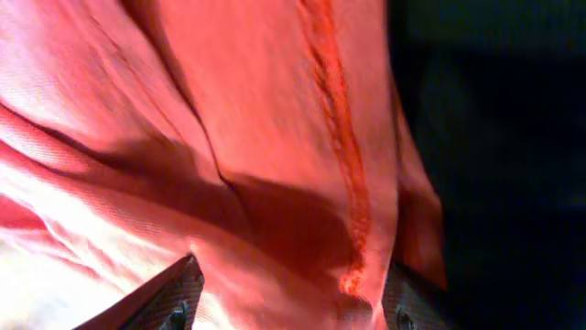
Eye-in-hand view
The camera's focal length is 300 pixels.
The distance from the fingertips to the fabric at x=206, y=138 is 5.0 centimeters.
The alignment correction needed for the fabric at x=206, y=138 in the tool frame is 2.5 centimeters to the left and 4.1 centimeters up.
